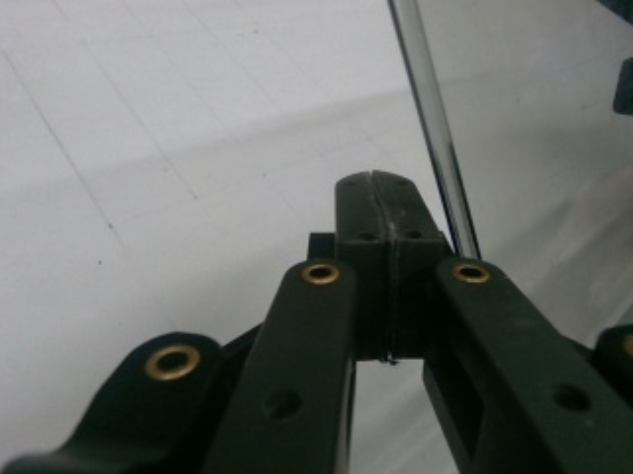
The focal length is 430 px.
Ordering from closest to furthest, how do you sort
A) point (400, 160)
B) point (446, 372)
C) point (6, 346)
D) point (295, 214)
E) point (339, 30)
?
point (446, 372) → point (6, 346) → point (295, 214) → point (400, 160) → point (339, 30)

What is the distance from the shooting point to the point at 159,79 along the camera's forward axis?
196mm

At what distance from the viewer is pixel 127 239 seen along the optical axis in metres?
0.145

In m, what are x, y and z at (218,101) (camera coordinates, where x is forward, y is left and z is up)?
(0.197, 0.044, 0.061)

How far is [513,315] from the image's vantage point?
0.212ft

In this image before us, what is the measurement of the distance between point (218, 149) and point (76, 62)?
0.245ft

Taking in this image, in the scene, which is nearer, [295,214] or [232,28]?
[295,214]

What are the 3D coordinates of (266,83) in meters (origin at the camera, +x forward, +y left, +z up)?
(0.213, 0.024, 0.076)

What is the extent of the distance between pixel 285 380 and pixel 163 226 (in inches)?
4.33

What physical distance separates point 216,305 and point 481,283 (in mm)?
90

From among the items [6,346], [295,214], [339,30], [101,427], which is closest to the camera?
[101,427]

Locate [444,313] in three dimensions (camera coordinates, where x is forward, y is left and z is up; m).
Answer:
(0.074, -0.022, -0.013)

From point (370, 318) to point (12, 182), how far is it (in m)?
0.131

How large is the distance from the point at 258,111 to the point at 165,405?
16.4 cm

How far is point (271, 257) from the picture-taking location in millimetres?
154

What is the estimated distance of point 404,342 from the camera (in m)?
0.087

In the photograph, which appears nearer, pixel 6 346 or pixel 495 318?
pixel 495 318

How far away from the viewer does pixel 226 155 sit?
178mm

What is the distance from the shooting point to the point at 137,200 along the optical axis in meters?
0.155

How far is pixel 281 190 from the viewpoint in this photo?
0.570 feet

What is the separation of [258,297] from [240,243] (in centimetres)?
2.2

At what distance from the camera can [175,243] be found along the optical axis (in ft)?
0.486

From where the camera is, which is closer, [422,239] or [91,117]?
[422,239]
